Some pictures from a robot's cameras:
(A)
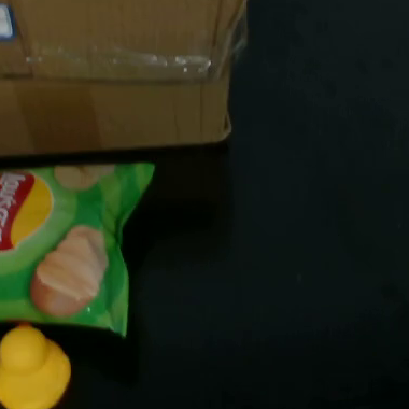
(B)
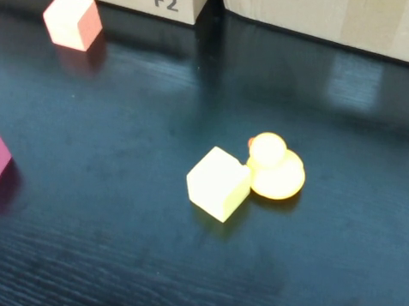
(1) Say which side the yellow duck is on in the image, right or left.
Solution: right
